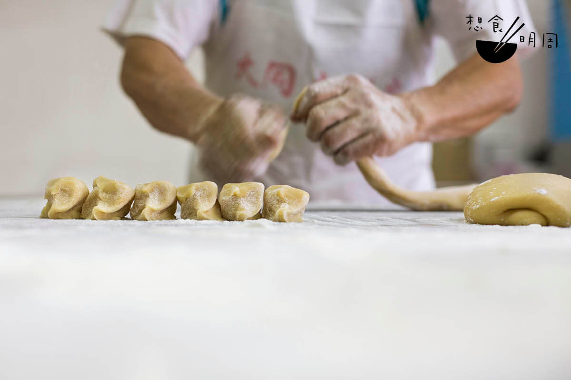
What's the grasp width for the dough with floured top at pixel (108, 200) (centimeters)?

4.3 cm

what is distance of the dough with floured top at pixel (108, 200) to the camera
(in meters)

0.714 m

